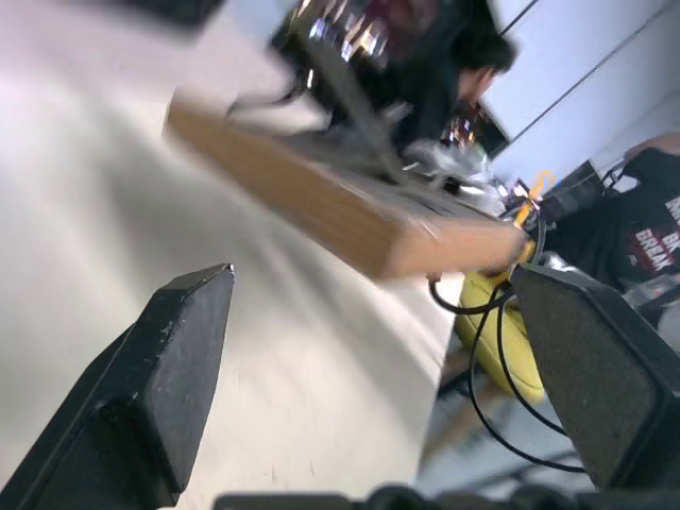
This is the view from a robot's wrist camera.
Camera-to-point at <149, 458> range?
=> 6.6 centimetres
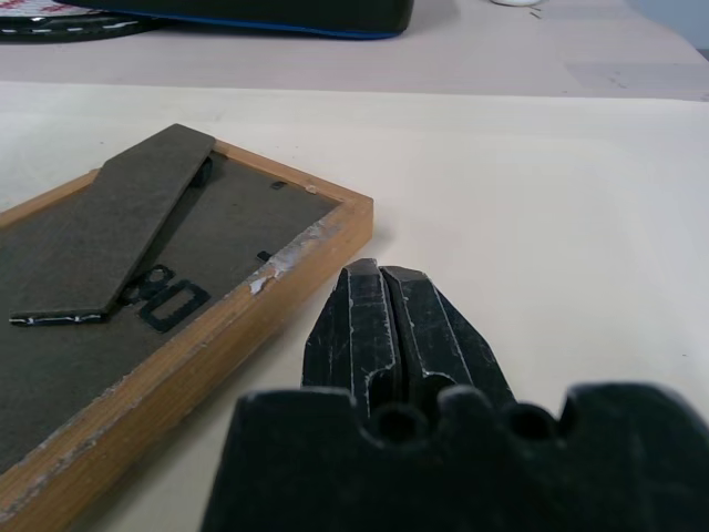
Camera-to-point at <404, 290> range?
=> 8.3 centimetres
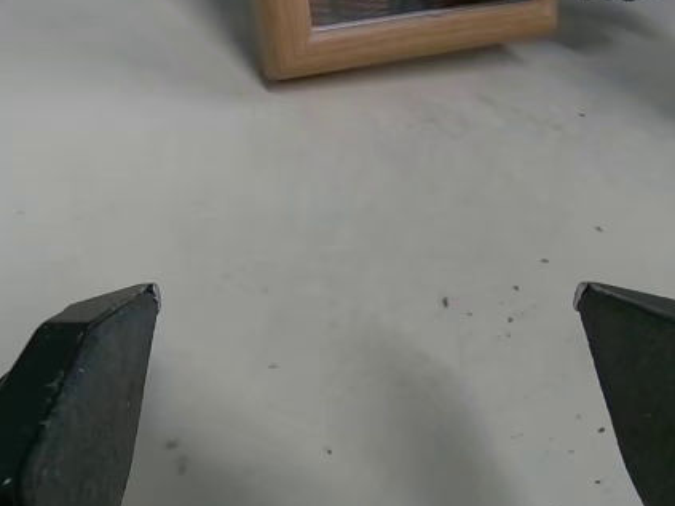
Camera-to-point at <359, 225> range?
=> 18.0 centimetres
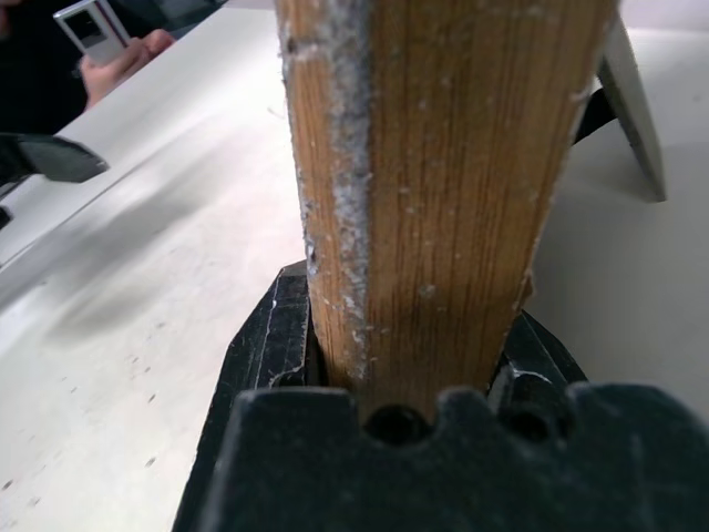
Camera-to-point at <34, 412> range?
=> 19.1 centimetres
